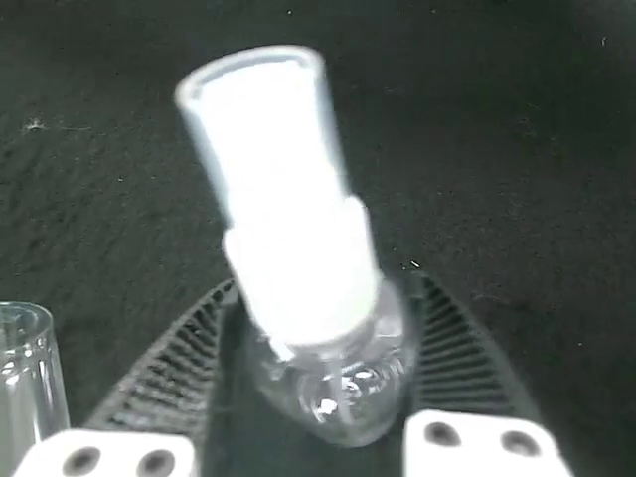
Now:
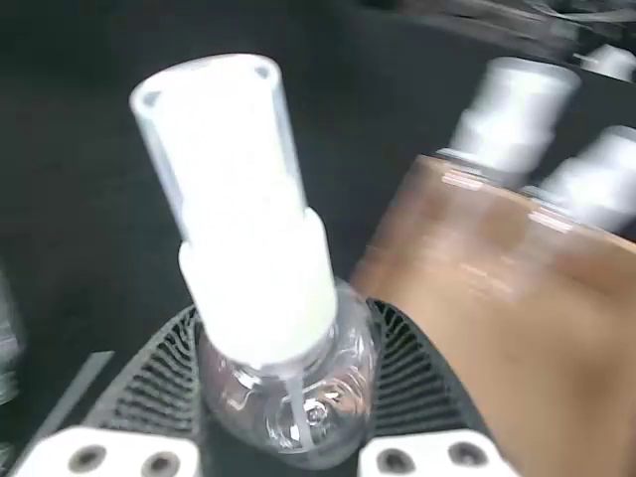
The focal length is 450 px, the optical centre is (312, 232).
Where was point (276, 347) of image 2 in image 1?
moved
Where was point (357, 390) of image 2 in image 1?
moved
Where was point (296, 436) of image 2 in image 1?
moved
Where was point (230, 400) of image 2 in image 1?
moved
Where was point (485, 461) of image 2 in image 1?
on the gripper
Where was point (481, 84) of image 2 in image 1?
out of view
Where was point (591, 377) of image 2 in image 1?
out of view
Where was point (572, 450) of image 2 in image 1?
out of view
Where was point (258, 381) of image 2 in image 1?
moved
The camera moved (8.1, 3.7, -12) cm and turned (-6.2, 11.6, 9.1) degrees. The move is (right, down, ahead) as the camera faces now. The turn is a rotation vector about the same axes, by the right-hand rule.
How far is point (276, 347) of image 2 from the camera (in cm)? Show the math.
Match in image 1: it moved, so can't triangulate
Estimated depth ≈ 10.5 cm
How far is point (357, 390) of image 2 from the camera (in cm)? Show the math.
Match in image 1: it moved, so can't triangulate
Estimated depth ≈ 10.9 cm
